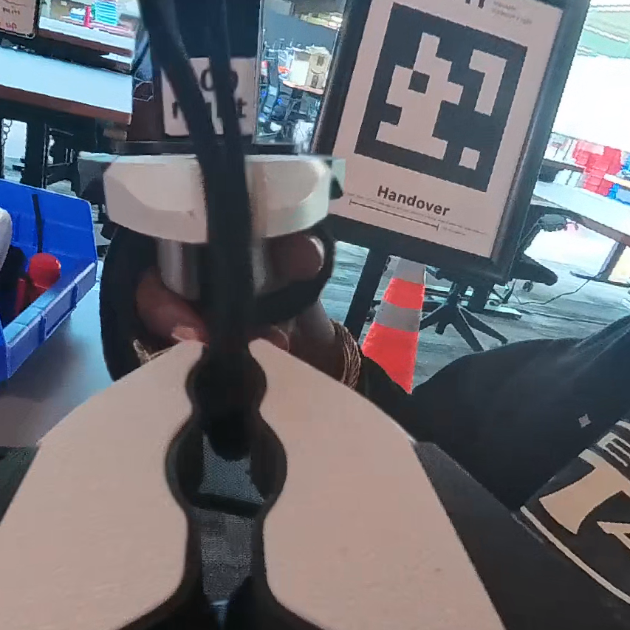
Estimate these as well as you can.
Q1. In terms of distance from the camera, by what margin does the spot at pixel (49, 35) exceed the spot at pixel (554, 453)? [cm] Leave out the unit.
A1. 212.8

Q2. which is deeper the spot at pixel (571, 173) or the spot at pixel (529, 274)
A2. spot at pixel (571, 173)

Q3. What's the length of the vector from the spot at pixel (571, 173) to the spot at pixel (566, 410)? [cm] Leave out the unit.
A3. 525.0

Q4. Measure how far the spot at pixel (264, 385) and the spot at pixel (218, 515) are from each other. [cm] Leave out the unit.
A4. 29.0

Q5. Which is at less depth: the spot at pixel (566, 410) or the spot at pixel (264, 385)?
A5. spot at pixel (264, 385)

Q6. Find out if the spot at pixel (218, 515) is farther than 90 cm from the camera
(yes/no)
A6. no

